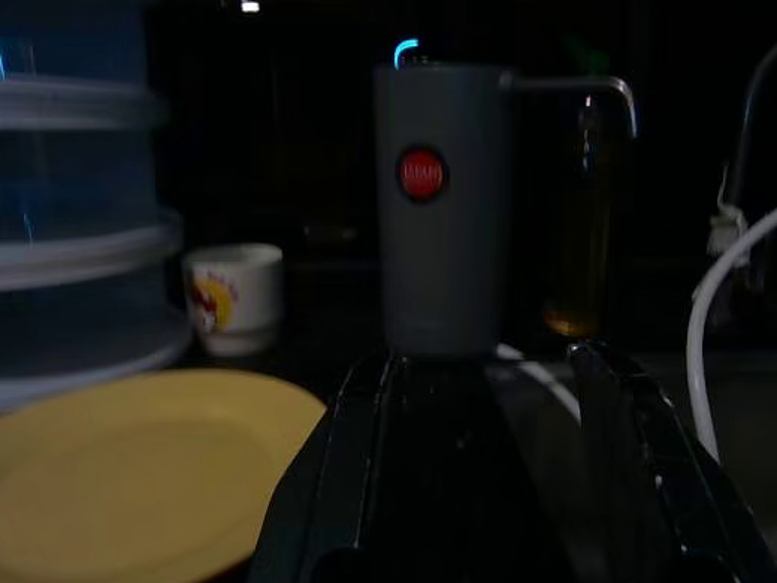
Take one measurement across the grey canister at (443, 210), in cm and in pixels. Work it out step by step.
Real size ≈ 10.8 cm
Edge pixels: (380, 210), (508, 210)
Size in pixels = 508 - 380 = 128 px
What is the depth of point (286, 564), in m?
0.064
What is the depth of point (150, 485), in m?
0.337
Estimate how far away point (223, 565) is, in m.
0.249
